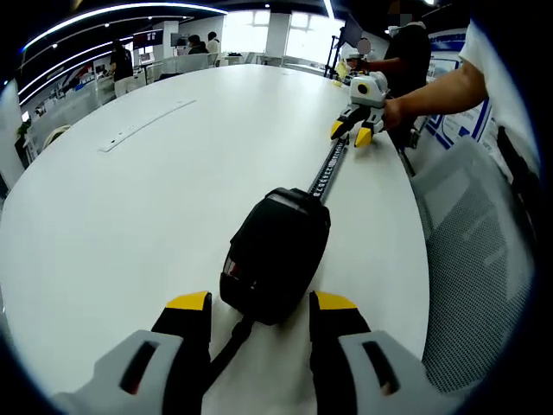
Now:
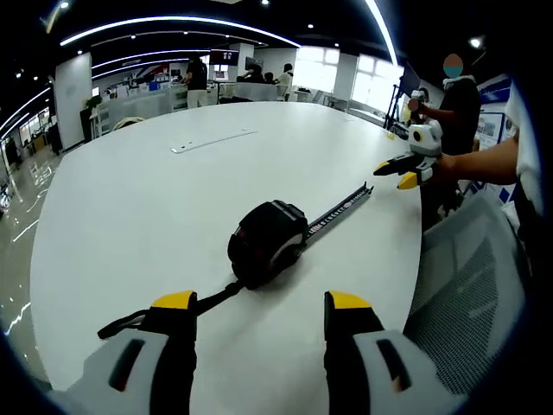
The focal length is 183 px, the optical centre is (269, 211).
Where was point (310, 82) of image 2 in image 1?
[240, 46]
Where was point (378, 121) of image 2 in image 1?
[318, 72]
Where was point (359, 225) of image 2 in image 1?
[347, 186]
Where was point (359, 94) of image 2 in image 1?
[293, 50]
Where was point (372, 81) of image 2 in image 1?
[307, 36]
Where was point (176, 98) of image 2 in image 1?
[104, 93]
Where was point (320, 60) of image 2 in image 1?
[249, 22]
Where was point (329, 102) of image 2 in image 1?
[262, 61]
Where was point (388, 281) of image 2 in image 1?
[398, 245]
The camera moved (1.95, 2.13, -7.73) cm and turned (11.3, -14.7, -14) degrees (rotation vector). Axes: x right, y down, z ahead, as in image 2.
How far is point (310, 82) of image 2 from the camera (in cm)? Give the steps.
In image 1: (240, 46)
Lens distortion: too large to triangulate
Depth ~ 479.9 cm
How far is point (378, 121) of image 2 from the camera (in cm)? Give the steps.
In image 1: (318, 72)
Lens distortion: too large to triangulate
Depth ~ 267.2 cm
